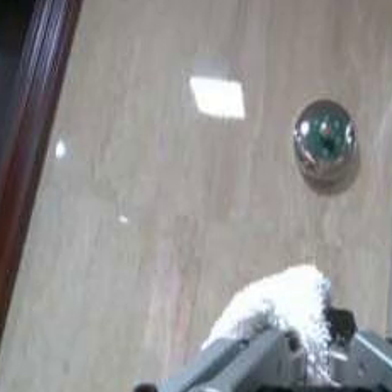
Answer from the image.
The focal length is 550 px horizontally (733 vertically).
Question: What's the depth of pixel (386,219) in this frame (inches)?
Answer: 29.0 in

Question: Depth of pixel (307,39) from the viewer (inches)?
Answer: 31.9 in

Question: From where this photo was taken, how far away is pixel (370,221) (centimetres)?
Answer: 73.9 cm

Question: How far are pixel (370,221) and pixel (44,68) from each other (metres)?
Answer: 0.502 m

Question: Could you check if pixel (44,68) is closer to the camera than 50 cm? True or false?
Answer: false

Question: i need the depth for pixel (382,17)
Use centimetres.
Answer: 79.9 cm

